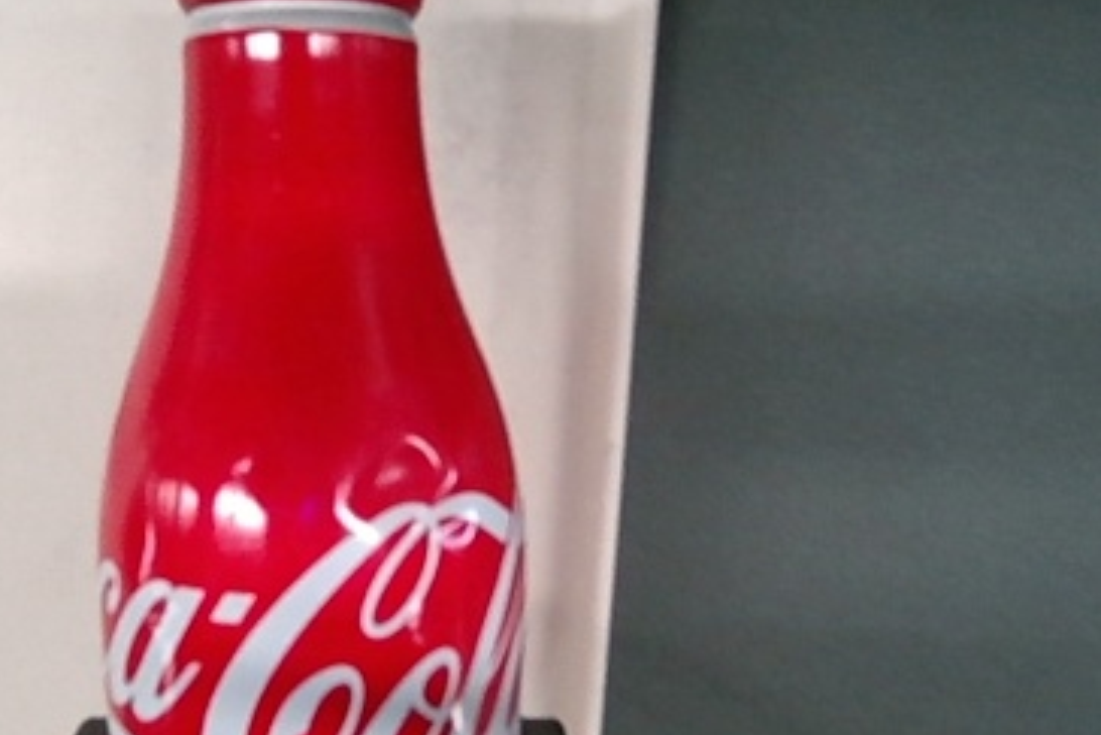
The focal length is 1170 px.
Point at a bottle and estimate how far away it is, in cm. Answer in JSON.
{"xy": [310, 573], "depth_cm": 11.8}
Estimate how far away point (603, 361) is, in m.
0.220
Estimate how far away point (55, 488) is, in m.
0.229
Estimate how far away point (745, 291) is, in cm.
22.1
